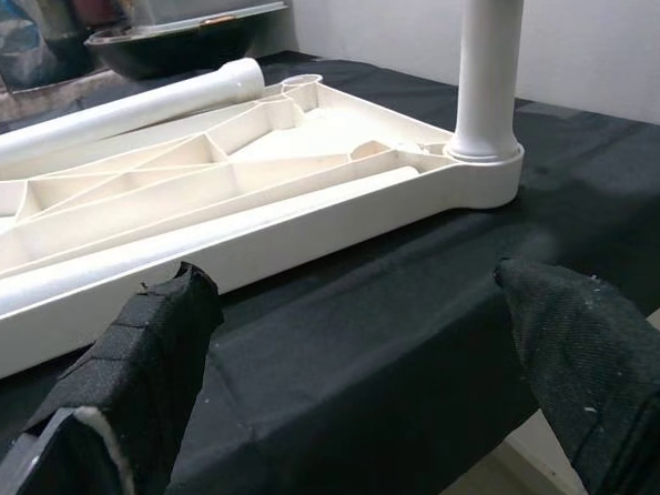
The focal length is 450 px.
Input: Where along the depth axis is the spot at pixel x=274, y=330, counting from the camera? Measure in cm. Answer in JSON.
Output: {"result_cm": 23.8}
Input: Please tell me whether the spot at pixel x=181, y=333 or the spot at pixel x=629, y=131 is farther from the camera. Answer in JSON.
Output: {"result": "spot at pixel x=629, y=131"}
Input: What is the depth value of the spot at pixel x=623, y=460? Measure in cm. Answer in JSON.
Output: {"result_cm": 6.6}
